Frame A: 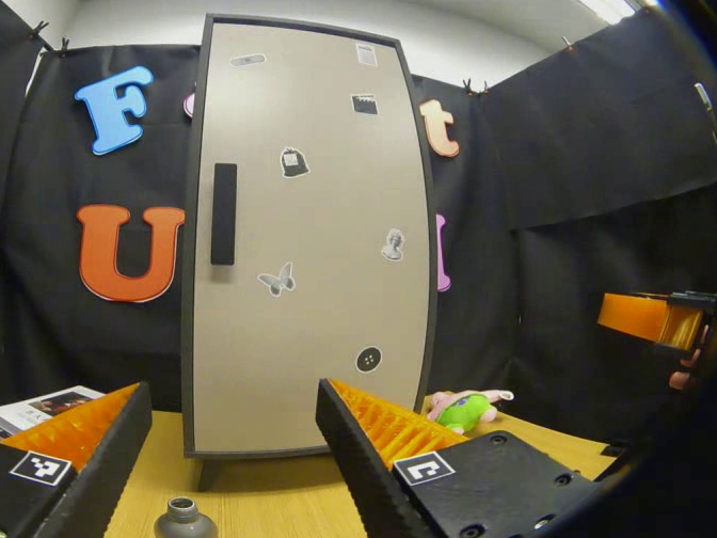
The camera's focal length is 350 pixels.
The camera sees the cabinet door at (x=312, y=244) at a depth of 18 inches.
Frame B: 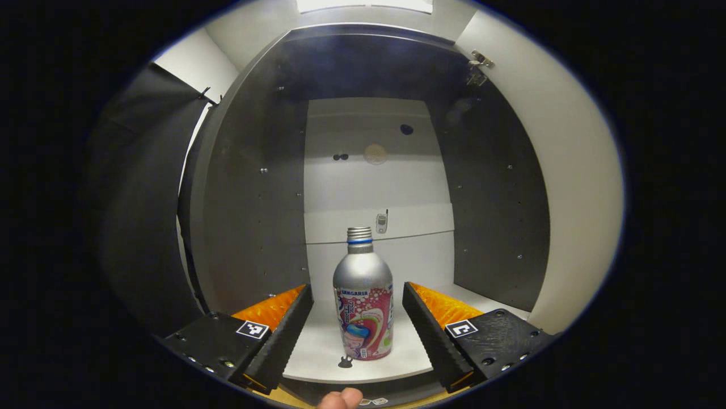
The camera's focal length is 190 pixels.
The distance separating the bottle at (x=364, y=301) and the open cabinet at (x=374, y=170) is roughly 12 inches.
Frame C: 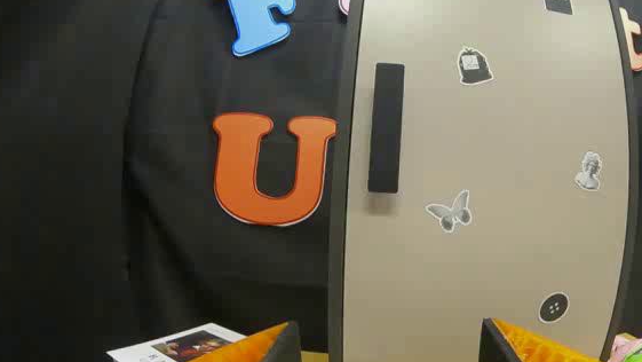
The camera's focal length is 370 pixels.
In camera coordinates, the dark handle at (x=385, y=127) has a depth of 14 inches.
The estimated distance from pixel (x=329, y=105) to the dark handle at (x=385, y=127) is 19 inches.
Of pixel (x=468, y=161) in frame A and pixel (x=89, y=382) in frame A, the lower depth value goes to pixel (x=89, y=382) in frame A.
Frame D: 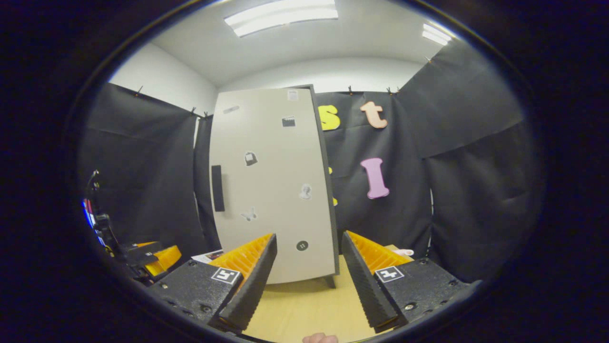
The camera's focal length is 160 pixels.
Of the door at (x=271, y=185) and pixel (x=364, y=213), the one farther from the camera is pixel (x=364, y=213).
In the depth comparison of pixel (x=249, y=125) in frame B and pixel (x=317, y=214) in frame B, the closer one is pixel (x=249, y=125) in frame B.
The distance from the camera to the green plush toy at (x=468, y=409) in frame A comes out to 25 inches.
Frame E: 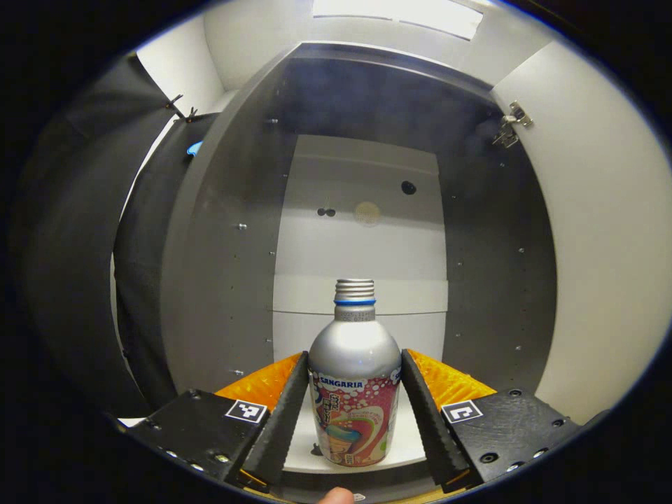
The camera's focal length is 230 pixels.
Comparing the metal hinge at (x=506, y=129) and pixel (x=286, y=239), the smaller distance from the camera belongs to the metal hinge at (x=506, y=129).
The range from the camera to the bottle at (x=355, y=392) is 4 inches.
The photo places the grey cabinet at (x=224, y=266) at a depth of 7 inches.
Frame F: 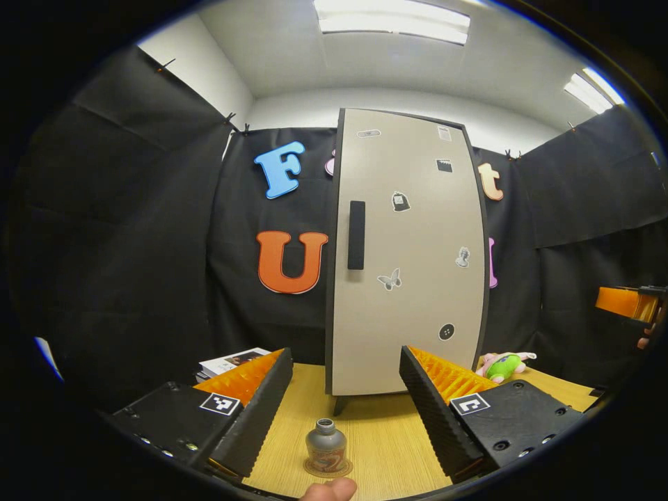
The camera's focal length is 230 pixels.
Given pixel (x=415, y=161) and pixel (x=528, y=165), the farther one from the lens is pixel (x=528, y=165).
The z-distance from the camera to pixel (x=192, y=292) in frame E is 5 inches.
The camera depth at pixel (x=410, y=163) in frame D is 37 inches.
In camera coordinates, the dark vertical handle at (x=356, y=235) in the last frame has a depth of 17 inches.
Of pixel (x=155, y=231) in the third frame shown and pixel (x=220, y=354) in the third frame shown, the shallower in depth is pixel (x=220, y=354) in the third frame shown.
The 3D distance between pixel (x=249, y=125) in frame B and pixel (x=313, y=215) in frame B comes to 9 inches.
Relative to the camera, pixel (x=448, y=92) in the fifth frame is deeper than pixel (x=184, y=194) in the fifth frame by 5 inches.
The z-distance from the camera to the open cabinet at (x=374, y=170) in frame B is 15 inches.
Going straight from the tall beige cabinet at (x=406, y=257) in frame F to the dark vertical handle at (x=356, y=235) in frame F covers 5 inches.
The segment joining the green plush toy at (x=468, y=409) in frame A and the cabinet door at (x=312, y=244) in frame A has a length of 20 inches.
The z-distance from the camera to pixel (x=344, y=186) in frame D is 41 inches.
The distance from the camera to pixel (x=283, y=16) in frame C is 34 inches.
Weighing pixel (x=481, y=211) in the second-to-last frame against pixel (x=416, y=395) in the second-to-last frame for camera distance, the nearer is pixel (x=416, y=395) in the second-to-last frame.
